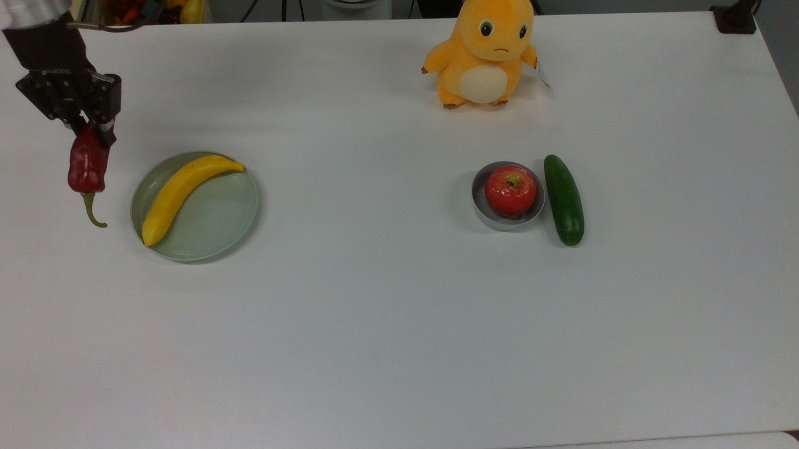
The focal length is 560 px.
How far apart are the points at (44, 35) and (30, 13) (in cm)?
2.8
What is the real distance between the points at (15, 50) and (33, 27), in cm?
4.1
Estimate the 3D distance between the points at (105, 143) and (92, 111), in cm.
5.1
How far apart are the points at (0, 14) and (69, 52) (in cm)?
7.4
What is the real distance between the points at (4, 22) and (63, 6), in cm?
6.1
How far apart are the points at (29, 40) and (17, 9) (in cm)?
3.8
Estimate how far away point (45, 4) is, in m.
0.602
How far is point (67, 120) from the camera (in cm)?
72.4
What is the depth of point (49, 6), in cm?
60.6
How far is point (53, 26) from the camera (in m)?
0.630
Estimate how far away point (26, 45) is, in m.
0.623
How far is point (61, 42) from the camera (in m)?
0.637
